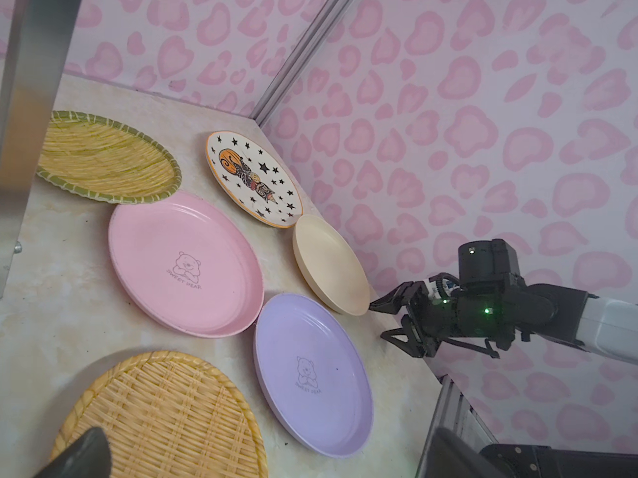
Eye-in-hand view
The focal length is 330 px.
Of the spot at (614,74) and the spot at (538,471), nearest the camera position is the spot at (538,471).
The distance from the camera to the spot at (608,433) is 66 cm.
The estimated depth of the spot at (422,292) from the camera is 55 cm.
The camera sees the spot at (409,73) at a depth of 73 cm.
